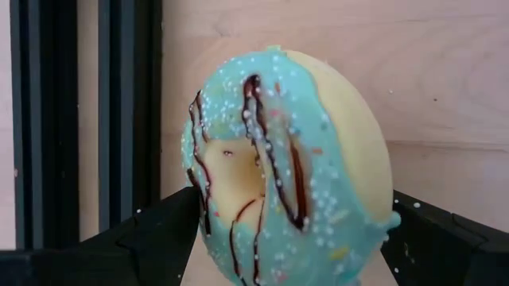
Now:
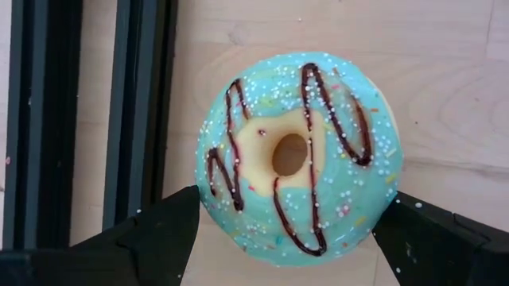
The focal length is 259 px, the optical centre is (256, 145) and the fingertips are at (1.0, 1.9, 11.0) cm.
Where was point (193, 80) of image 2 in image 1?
[182, 79]
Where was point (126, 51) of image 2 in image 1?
[108, 57]
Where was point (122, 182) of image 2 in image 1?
[115, 185]
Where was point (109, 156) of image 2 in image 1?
[100, 161]
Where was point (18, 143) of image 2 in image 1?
[22, 151]
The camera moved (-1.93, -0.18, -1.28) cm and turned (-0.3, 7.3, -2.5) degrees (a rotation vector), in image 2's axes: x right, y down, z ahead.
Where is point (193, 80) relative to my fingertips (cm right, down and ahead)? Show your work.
Same point in image 1: (182, 79)
Lens distortion: small
Without the rotation = (182, 79) rotated by (0.3, -7.3, 2.5) degrees = (148, 70)
Parallax in x = 148 - 193 = -45 px
Pixels from centre = 148 - 256 = -108 px
Depth = (focal length · move right - pixels from centre · move ahead) / parallax = (259 · (-1.93) - (-108) · (-1.28)) / (-45) = (-499.87 - 138.24) / (-45) = -638.11 / (-45) = 14.2 cm
Right of the camera = (x - centre x) · depth / focal length = (193 - 256) · 14.2 / 259 = -3.5 cm
Down from the camera = (y - centre y) · depth / focal length = (80 - 145) · 14.2 / 259 = -3.6 cm
Offset = (right, down, depth) - fingertips = (-3.5, -3.6, 14.2) - (1.0, 1.9, 11.0) = (-4.5, -5.5, 3.2) cm
Would the fingertips close on that exact spot? no
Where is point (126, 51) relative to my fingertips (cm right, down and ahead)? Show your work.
Same point in image 1: (108, 57)
Lens distortion: small
Without the rotation = (108, 57) rotated by (0.3, -7.3, 2.5) degrees = (65, 40)
Parallax in x = 65 - 126 = -61 px
Pixels from centre = 65 - 256 = -191 px
Depth = (focal length · move right - pixels from centre · move ahead) / parallax = (259 · (-1.93) - (-191) · (-1.28)) / (-61) = (-499.87 - 244.48) / (-61) = -744.35 / (-61) = 12.2 cm
Right of the camera = (x - centre x) · depth / focal length = (126 - 256) · 12.2 / 259 = -6.1 cm
Down from the camera = (y - centre y) · depth / focal length = (51 - 145) · 12.2 / 259 = -4.4 cm
Offset = (right, down, depth) - fingertips = (-6.1, -4.4, 12.2) - (1.0, 1.9, 11.0) = (-7.1, -6.3, 1.2) cm
Would the fingertips close on that exact spot? no
